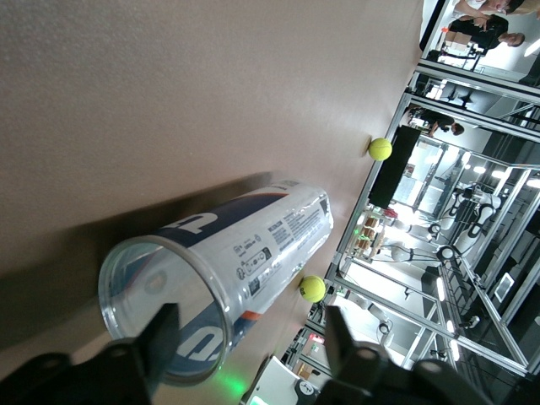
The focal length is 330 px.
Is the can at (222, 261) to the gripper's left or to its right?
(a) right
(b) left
(b) left
